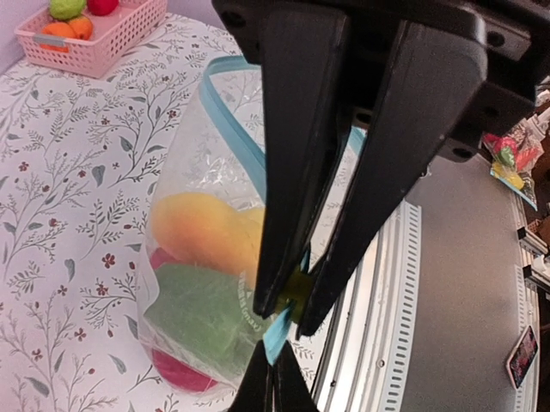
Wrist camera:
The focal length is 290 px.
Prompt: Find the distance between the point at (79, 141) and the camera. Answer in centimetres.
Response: 35.5 cm

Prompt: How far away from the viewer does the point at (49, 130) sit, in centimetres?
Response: 34.7 cm

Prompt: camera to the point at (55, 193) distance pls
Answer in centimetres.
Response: 31.1 cm

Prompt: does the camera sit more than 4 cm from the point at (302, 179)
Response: Yes

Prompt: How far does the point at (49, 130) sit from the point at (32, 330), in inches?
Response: 11.3 in

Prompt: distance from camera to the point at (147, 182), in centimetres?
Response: 35.9 cm

